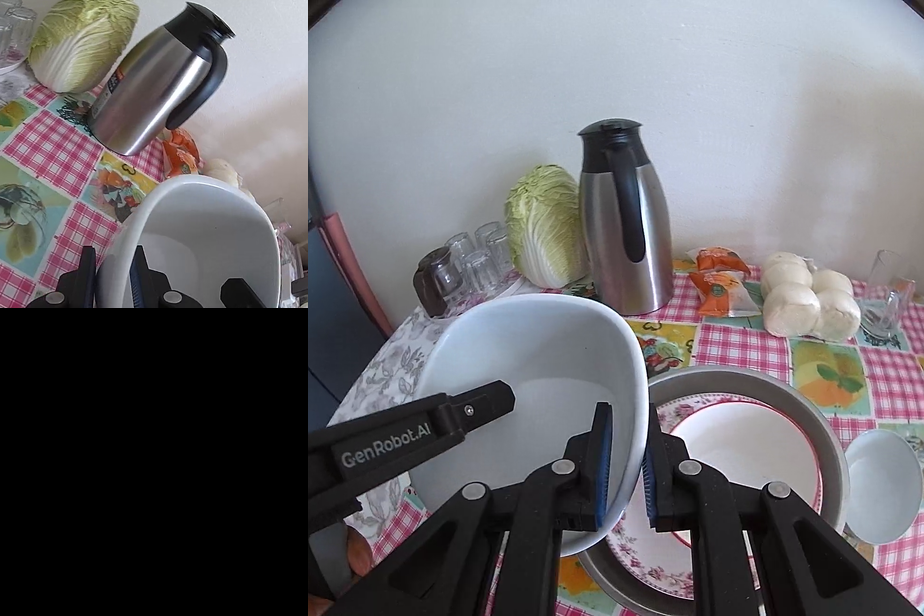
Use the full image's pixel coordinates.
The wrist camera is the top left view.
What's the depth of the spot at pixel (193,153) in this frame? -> 0.513 m.
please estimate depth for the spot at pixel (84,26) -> 0.296 m.
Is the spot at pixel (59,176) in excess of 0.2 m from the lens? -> Yep.
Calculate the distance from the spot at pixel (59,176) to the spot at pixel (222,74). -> 0.249 m.
